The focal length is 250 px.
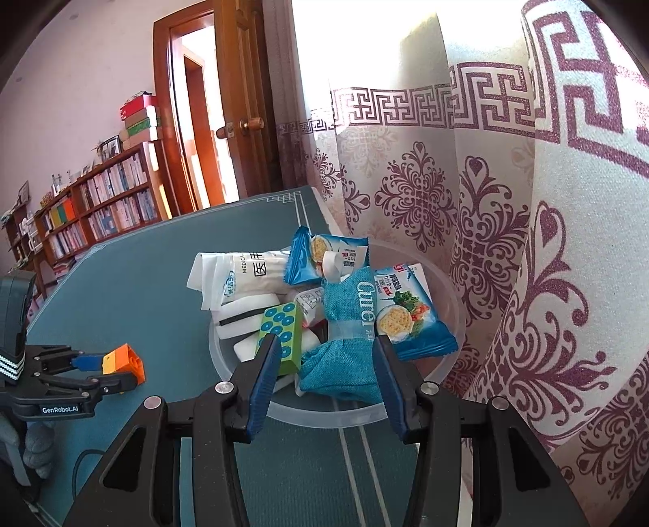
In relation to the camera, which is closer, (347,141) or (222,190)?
(347,141)

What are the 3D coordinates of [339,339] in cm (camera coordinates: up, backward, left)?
(-4.3, -16.4, -1.0)

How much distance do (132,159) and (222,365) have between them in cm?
171.1

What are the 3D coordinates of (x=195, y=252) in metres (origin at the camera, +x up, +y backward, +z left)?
(0.041, -0.408, 0.233)

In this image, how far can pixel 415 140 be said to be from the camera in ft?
0.86

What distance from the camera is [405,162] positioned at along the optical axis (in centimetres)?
28.8

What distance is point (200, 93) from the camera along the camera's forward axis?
6.135ft

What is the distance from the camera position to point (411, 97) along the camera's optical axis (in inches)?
9.03

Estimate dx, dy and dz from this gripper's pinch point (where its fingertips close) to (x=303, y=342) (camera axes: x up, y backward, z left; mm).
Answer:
(-13, -51, 17)

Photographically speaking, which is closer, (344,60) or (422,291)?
(422,291)

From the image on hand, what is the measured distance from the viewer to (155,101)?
104.8 cm

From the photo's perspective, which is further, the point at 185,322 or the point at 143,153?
the point at 143,153

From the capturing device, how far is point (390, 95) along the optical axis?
9.59 inches

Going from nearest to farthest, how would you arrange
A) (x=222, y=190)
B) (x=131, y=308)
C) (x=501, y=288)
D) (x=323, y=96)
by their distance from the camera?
(x=501, y=288) < (x=131, y=308) < (x=323, y=96) < (x=222, y=190)

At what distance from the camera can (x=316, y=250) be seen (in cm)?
23.5

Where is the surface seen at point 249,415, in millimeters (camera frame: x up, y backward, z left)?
(-42, -64, 23)

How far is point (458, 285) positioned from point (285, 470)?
0.678ft

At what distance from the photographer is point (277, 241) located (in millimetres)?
398

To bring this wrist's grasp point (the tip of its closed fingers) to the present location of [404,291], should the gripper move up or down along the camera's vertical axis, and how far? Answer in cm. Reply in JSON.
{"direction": "up", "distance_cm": 2.4}

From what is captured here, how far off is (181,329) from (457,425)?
0.28 meters

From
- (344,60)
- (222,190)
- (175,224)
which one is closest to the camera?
(344,60)

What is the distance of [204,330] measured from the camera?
0.25m

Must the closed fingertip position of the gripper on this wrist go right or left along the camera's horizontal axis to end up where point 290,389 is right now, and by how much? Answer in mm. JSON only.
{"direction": "left", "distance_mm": 28}

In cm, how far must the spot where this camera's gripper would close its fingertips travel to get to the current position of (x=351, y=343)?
3.6

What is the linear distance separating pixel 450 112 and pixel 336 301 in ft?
0.70

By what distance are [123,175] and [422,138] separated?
5.880 ft

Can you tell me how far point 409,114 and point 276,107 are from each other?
928 mm
